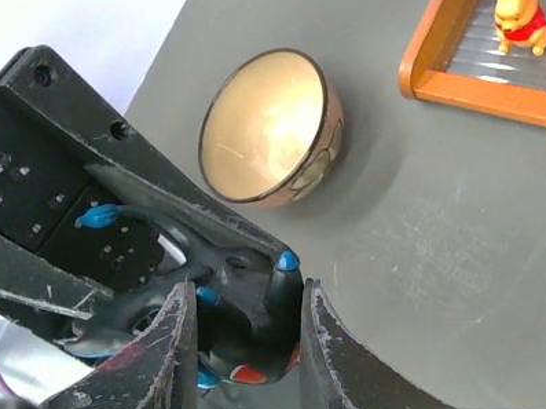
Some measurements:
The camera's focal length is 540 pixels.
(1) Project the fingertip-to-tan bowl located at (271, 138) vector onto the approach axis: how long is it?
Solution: 0.28m.
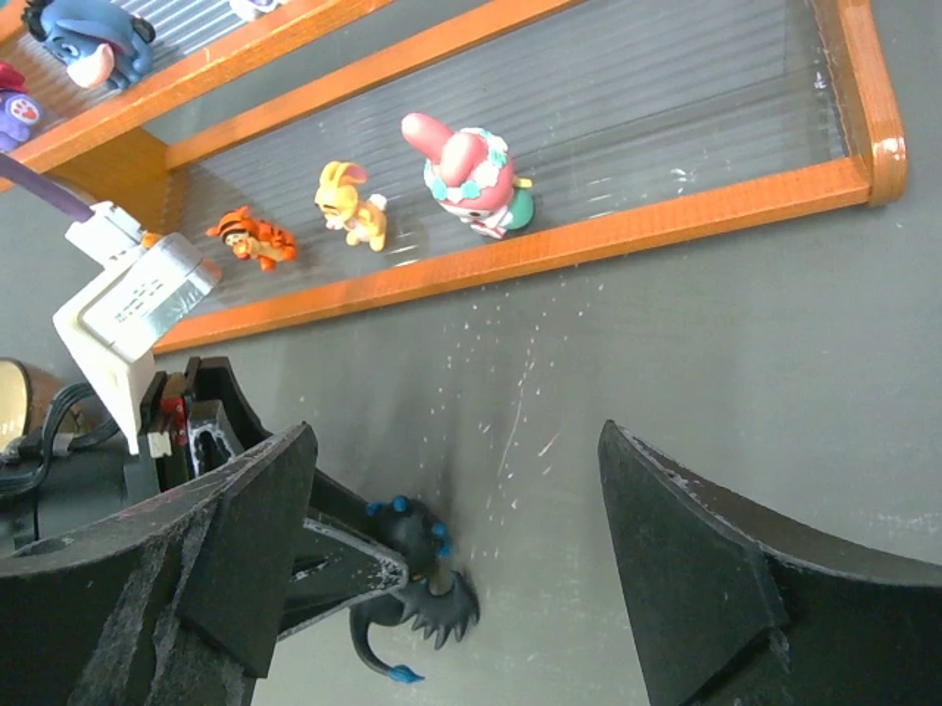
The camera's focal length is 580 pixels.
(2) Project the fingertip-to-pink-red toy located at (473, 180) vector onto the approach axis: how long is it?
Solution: 0.15m.
